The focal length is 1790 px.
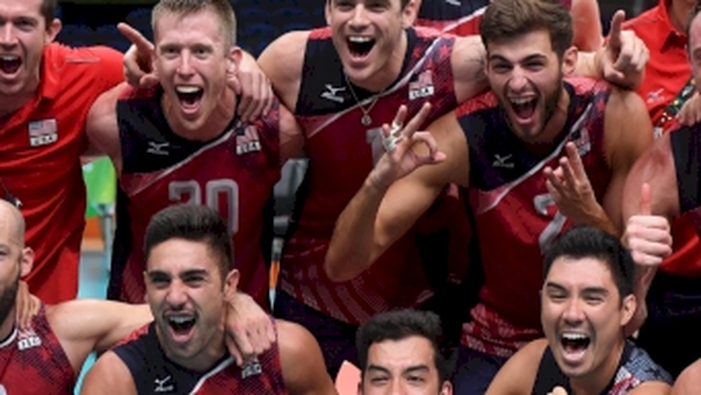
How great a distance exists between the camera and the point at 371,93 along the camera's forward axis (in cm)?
631

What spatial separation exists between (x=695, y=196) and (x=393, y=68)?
114cm

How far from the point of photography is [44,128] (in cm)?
639

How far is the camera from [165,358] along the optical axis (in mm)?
5841

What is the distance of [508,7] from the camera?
5.93 metres

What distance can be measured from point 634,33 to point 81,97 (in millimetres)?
1984

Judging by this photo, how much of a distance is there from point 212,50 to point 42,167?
796 mm

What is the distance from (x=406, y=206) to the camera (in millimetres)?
6210

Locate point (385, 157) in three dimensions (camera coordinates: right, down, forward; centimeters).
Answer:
(11, -13, 584)

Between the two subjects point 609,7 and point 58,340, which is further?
point 609,7

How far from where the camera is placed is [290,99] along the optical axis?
6429 millimetres

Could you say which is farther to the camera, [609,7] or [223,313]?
[609,7]

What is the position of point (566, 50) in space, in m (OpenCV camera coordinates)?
(0.73, -0.49, 6.04)

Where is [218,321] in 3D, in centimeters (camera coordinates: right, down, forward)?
(-43, 41, 582)

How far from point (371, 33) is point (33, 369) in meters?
1.62

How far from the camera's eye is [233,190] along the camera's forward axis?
6378mm

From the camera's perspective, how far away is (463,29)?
269 inches

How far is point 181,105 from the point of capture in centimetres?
620

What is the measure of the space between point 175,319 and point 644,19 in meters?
2.33

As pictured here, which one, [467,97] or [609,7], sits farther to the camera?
[609,7]

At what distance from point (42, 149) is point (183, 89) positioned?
2.03 feet
